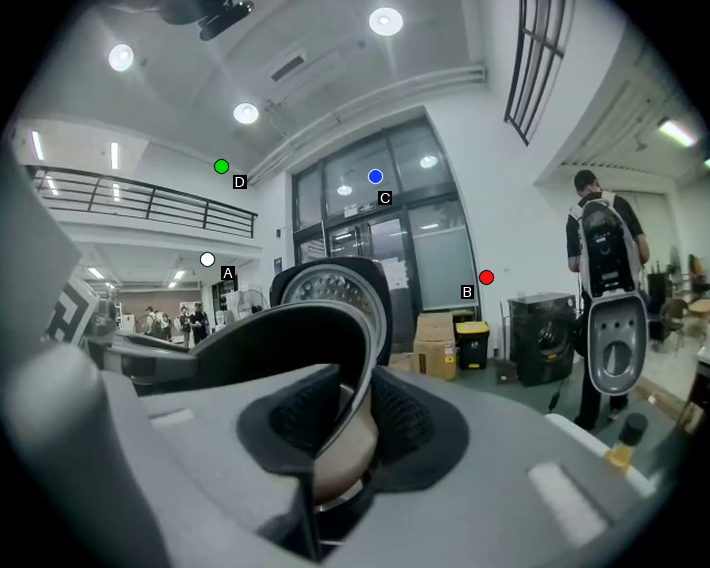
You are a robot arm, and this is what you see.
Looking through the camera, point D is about 3.06 m away.
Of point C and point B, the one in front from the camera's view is point B.
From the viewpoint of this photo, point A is 3.27 m away.
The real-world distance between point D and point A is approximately 2.42 m.
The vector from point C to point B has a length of 2.61 m.
